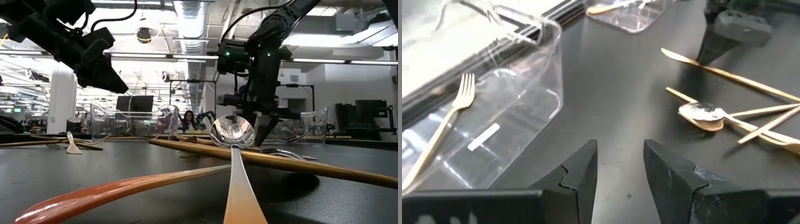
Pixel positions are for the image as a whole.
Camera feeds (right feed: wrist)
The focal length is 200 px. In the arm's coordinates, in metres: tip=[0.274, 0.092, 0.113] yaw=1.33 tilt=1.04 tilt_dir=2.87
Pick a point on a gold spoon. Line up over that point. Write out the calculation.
Gold spoon: at (703, 115)
Where the gripper would land: (608, 209)
Offset right in the image ≈ 0.123 m
Offset up in the image ≈ 0.110 m
Image right, in the arm's axes = (cos(yaw), sin(yaw)) = (cos(1.33), sin(1.33)) = (0.238, 0.971)
Image up, in the arm's axes = (-sin(yaw), cos(yaw)) = (-0.971, 0.238)
Move = offset right * image right + offset up * image up = 0.123 * (0.238, 0.971) + 0.110 * (-0.971, 0.238) = (-0.078, 0.146) m
Target = tip + move = (0.274, 0.092) + (-0.078, 0.146) = (0.196, 0.238) m
Distance to move = sqrt((-0.078)^2 + 0.146^2) = 0.166 m
Lined up before the move (within 0.02 m)? 0.166 >= 0.02, so no
